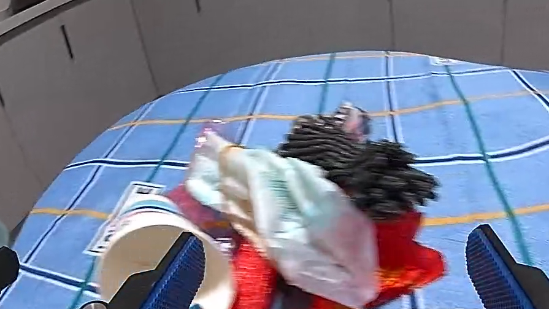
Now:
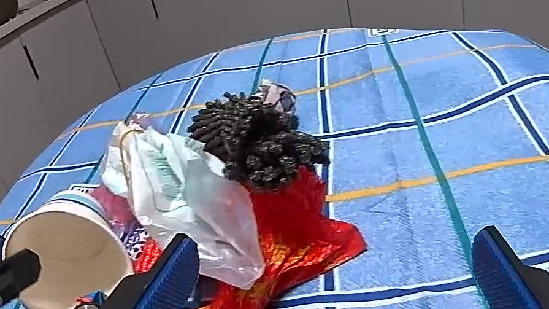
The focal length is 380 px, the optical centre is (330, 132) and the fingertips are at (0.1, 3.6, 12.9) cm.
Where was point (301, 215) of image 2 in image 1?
[396, 241]
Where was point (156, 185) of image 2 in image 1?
[272, 206]
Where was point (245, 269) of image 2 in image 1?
[359, 291]
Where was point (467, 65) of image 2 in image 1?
[530, 107]
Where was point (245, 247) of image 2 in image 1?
[360, 271]
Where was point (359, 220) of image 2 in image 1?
[437, 247]
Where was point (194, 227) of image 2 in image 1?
[308, 249]
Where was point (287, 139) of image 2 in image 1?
[411, 176]
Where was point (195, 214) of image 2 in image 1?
[312, 237]
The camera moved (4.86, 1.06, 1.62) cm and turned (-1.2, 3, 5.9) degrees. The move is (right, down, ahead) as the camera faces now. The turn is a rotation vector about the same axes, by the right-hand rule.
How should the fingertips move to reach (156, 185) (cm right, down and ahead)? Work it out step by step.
Same point in image 1: (272, 206)
Lens distortion: too large to triangulate
Depth ≈ 15.6 cm
Right of the camera ≈ -7.8 cm
Down from the camera ≈ 2.4 cm
From the fingertips = (right, down, depth) − fingertips = (-7.8, 2.4, 15.6) − (0.1, 3.6, 12.9) = (-7.9, -1.2, 2.7) cm
Between the fingers? no
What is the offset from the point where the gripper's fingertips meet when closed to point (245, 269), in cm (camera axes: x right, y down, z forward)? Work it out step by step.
Same point in image 1: (359, 291)
Lens distortion: too large to triangulate
Depth ≈ 15.4 cm
Right of the camera ≈ -3.7 cm
Down from the camera ≈ 6.0 cm
From the fingertips = (right, down, depth) − fingertips = (-3.7, 6.0, 15.4) − (0.1, 3.6, 12.9) = (-3.8, 2.4, 2.5) cm
Between the fingers? no
